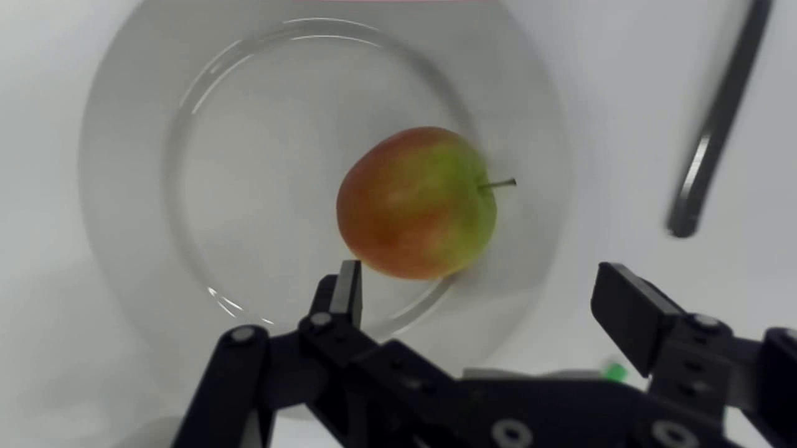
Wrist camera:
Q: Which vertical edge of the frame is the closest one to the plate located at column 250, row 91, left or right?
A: left
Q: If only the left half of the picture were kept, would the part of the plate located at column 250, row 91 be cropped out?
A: no
